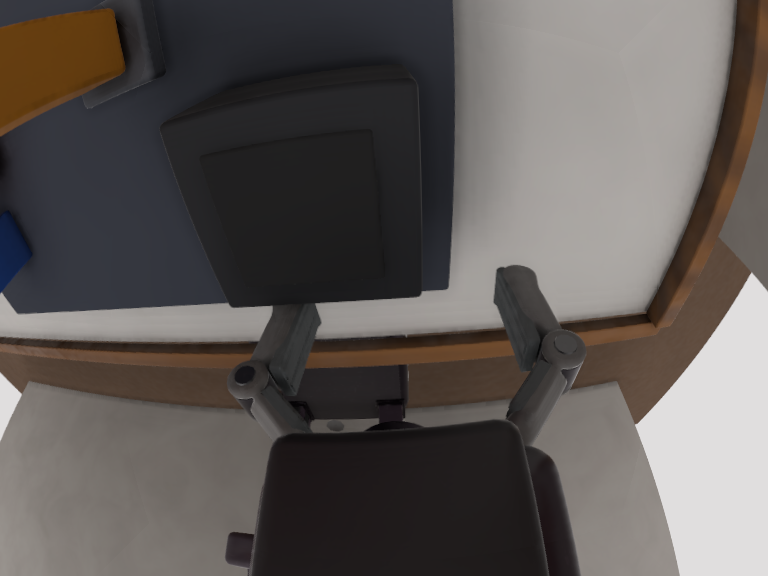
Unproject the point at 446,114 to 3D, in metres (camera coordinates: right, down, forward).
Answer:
(0.022, -0.061, 0.110)

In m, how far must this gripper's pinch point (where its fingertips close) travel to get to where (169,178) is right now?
0.107

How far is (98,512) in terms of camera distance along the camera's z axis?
3.950 ft

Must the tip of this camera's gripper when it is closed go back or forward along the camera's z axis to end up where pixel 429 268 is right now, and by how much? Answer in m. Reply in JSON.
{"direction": "forward", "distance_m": 0.036}

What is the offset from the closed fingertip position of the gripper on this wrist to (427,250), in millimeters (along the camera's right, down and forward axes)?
(13, -19, 29)

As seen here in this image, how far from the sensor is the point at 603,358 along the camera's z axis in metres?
1.523

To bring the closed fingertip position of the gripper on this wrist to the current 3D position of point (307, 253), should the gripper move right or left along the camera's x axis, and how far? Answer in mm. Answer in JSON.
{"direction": "left", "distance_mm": 27}

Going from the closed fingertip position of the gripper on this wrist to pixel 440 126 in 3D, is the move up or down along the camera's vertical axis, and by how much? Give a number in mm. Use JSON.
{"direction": "up", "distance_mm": 60}

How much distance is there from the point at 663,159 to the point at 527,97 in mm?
103

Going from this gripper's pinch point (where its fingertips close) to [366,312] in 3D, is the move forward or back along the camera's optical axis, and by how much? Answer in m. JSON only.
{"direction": "forward", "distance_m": 0.114}

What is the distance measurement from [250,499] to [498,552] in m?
1.810

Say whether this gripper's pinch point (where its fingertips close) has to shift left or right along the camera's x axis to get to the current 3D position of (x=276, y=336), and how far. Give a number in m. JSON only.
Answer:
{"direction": "left", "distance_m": 0.038}

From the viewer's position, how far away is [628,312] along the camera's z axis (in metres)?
0.241

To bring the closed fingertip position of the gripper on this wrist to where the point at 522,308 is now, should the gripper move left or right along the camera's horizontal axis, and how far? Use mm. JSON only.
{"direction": "right", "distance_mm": 35}

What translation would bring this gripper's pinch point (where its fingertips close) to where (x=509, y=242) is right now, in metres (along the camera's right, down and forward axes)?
(0.069, -0.030, 0.077)

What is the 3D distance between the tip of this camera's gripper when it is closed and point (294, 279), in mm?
38

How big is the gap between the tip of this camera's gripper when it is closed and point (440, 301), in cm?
11.3

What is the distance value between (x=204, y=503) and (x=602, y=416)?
7.003 feet

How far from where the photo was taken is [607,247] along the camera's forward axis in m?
0.198

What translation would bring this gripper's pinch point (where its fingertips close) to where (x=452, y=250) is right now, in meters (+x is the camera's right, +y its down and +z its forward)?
(0.034, -0.025, 0.081)
